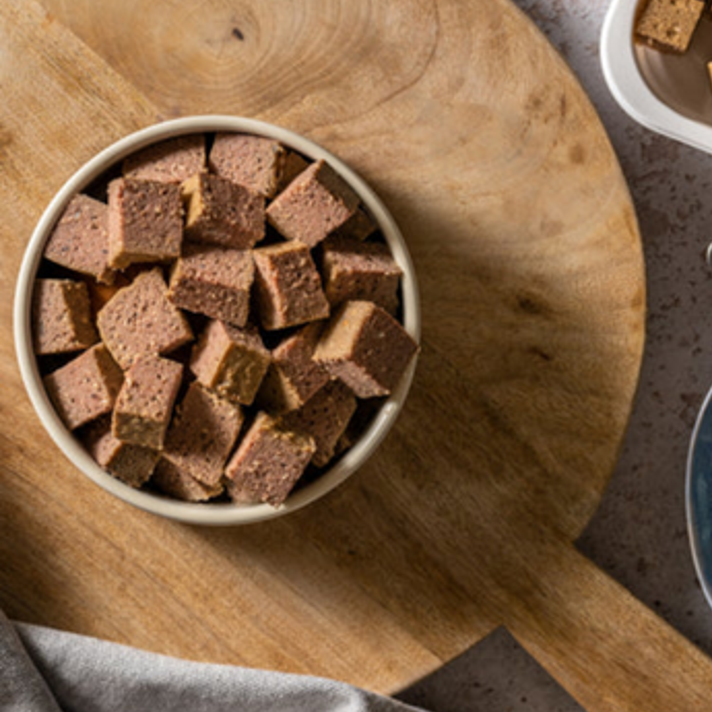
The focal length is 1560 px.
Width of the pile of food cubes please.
4.7 inches
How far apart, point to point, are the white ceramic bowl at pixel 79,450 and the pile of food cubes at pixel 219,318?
2.4 inches
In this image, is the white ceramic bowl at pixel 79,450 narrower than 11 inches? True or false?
true
